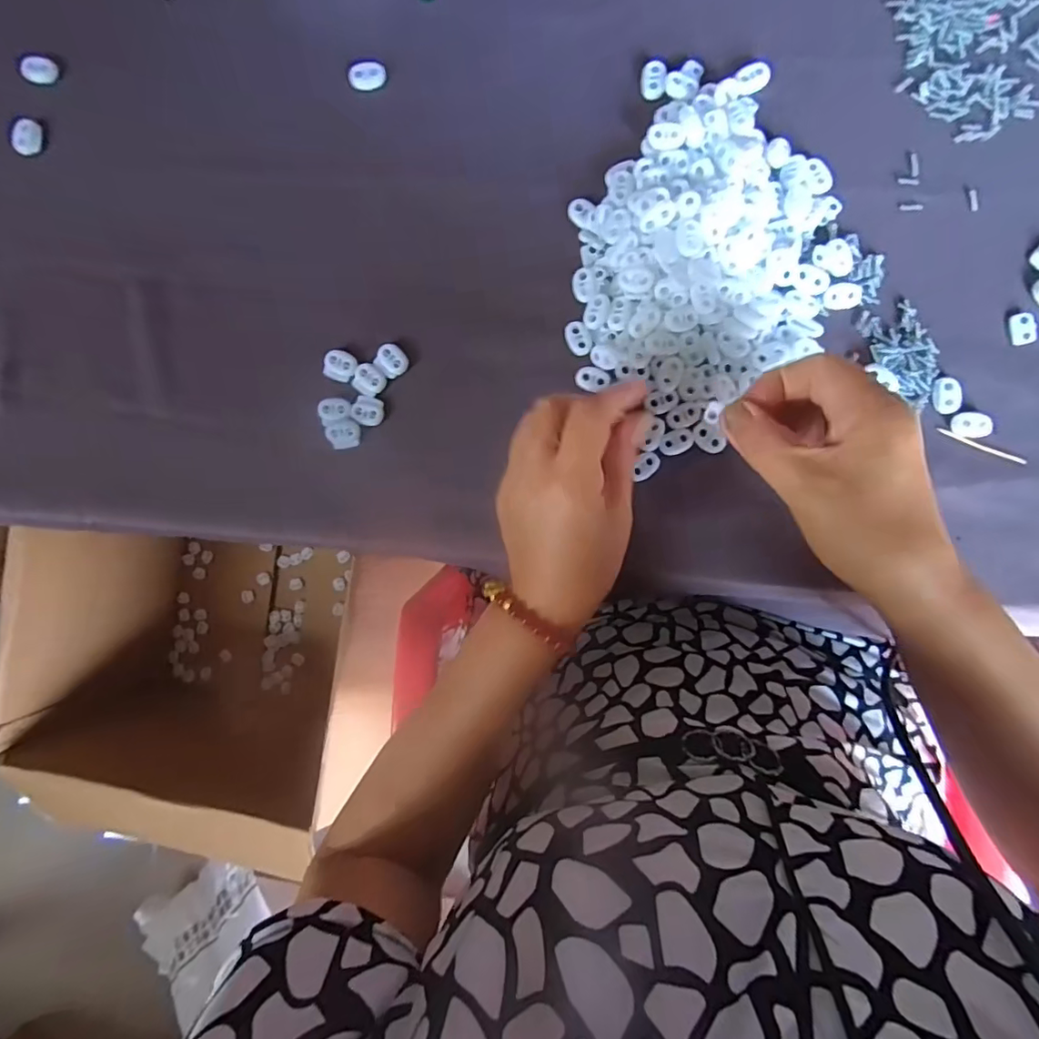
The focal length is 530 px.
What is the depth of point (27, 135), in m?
0.37
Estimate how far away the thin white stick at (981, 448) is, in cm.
33.9
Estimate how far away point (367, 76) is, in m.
0.35
